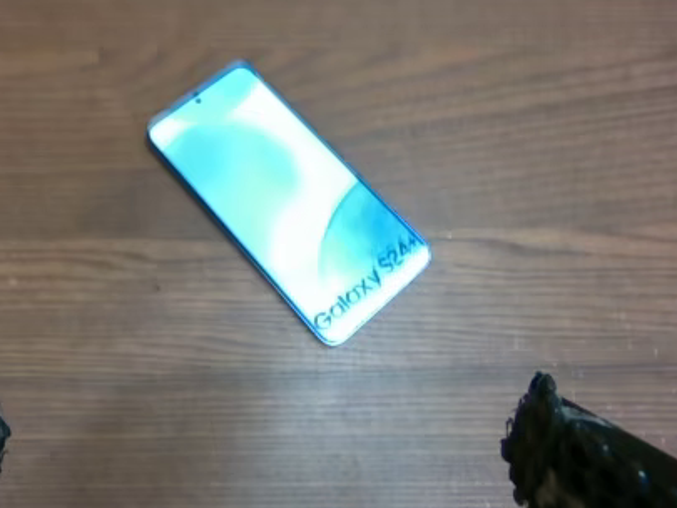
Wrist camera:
forward distance from the gripper tips along the gripper's pointing direction to the phone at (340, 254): 17 centimetres.
gripper lateral delta to the phone: 4 centimetres to the right.
